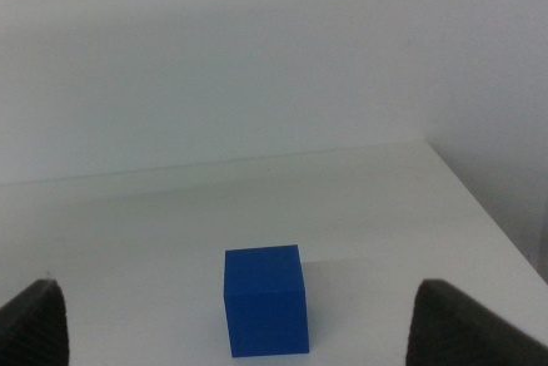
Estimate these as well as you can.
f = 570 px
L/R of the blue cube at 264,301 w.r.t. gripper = right
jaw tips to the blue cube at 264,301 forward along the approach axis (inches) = 7.6
